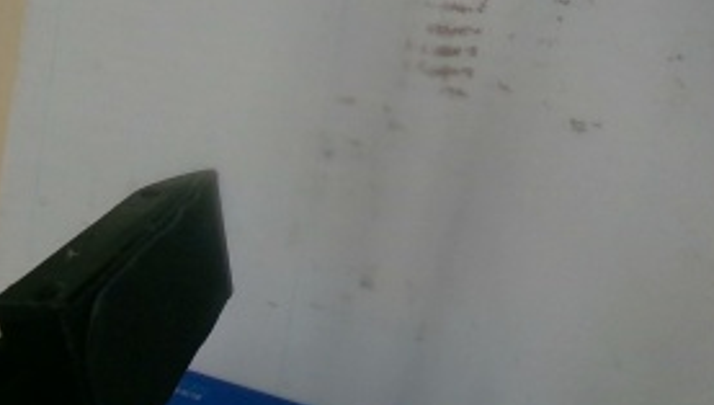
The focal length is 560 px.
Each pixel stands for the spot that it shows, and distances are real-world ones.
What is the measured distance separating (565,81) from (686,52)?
2.42 inches

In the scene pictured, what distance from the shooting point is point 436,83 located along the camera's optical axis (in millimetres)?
297

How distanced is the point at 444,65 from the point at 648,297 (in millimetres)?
162

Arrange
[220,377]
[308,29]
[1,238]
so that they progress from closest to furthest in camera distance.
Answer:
1. [308,29]
2. [220,377]
3. [1,238]

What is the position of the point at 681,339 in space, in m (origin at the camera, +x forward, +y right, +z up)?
(0.275, 0.168, -0.071)

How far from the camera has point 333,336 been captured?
0.326m

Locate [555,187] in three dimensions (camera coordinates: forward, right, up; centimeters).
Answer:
(28.5, 10.5, 0.8)

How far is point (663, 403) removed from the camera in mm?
280

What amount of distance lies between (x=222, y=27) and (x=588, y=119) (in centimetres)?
21.1

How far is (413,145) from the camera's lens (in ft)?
0.995

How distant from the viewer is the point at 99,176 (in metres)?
0.358

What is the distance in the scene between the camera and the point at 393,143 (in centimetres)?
30.7

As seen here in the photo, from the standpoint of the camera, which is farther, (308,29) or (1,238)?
(1,238)

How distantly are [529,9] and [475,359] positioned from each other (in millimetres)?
190

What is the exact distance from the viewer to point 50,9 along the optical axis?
0.358 m

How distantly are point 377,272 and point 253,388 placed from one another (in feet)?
0.339

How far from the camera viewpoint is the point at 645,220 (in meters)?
0.274

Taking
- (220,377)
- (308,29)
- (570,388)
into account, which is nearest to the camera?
(570,388)

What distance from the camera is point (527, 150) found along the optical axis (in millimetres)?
287

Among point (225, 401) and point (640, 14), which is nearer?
point (640, 14)

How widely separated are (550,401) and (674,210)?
0.121m

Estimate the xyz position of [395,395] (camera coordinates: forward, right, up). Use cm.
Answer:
(31.9, 2.3, -10.8)
